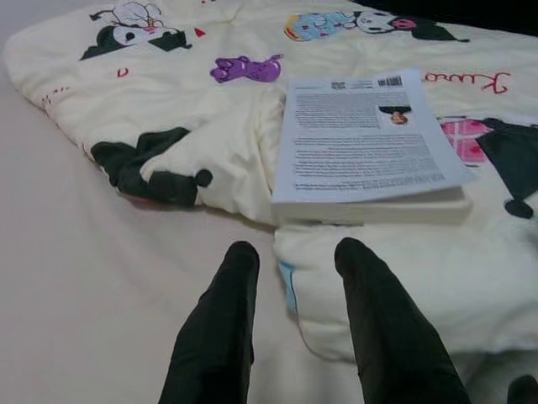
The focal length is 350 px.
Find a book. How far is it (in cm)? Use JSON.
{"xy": [366, 156], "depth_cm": 28.1}
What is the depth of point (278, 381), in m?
0.252
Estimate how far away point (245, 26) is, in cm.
61.6
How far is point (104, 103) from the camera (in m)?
0.462
